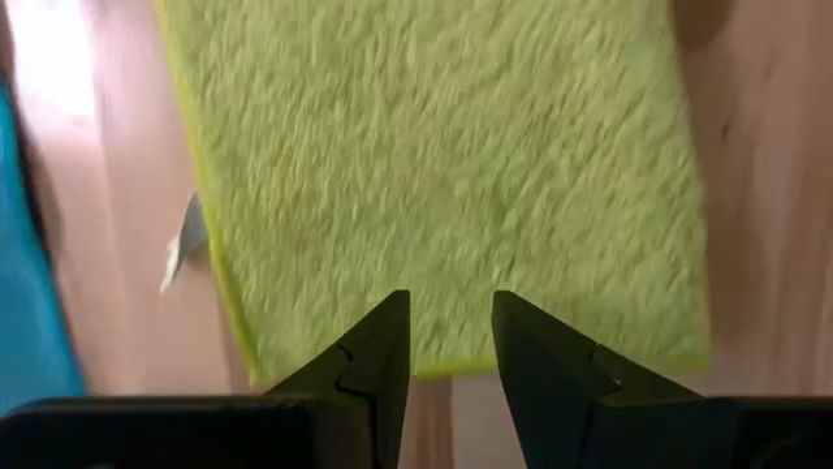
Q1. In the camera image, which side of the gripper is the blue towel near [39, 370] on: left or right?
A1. left

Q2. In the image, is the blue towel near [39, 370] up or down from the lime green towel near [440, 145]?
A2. down

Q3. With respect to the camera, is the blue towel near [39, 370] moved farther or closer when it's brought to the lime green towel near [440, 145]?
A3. closer

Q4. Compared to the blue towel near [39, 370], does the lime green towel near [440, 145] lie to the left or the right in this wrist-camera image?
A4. right

